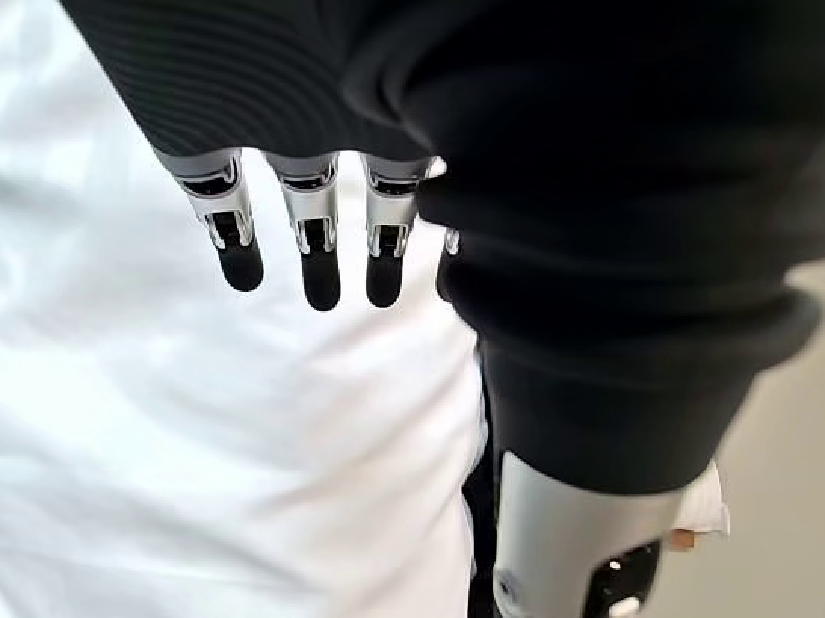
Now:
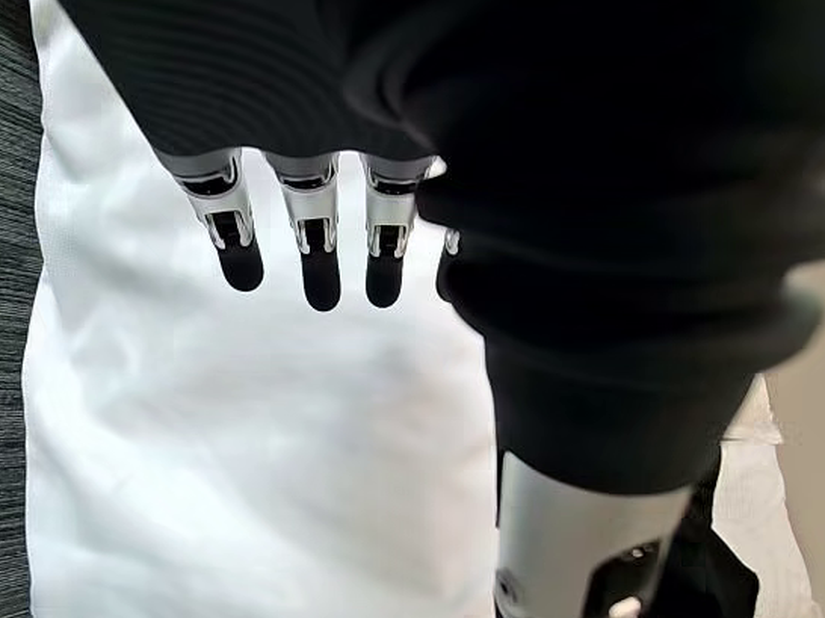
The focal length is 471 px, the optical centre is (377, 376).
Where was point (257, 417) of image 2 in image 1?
[129, 308]
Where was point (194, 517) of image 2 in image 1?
[76, 408]
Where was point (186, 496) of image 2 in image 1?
[67, 388]
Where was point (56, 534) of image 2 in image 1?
out of view
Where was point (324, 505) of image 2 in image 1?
[201, 386]
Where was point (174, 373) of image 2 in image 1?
[45, 272]
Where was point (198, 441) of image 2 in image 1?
[74, 336]
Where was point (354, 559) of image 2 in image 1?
[234, 434]
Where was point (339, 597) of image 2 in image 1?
[222, 470]
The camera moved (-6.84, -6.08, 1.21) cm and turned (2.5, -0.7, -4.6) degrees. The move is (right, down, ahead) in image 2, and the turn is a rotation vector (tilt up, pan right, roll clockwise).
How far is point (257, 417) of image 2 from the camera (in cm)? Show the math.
In image 1: (129, 308)
Lens distortion: small
Corrected for the turn = (129, 308) rotated by (-2.5, 0.7, 4.6) degrees = (143, 310)
Parallax in x = 143 − 257 = -114 px
Pixels from centre = 143 − 377 = -234 px
Depth = (focal length × move right − pixels from centre × move ahead) / parallax = (471 × (-6.84) − (-234) × 1.21) / (-114) = (-3221.64 − (-283.14)) / (-114) = -2938.5 / (-114) = 25.8 cm
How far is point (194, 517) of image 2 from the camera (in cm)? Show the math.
In image 1: (76, 408)
Lens distortion: small
Corrected for the turn = (76, 408) rotated by (-2.5, 0.7, 4.6) degrees = (81, 404)
Parallax in x = 81 − 194 = -113 px
Pixels from centre = 81 − 377 = -296 px
Depth = (focal length × move right − pixels from centre × move ahead) / parallax = (471 × (-6.84) − (-296) × 1.21) / (-113) = (-3221.64 − (-358.16)) / (-113) = -2863.48 / (-113) = 25.3 cm
